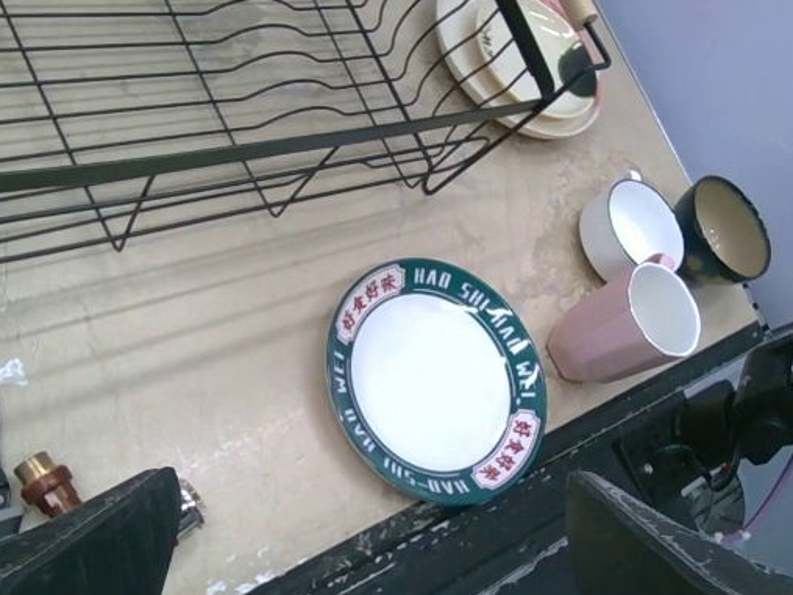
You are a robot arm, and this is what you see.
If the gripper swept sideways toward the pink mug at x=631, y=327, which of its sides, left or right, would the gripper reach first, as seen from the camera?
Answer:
left
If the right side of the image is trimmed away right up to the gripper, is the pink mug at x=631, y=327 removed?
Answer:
yes
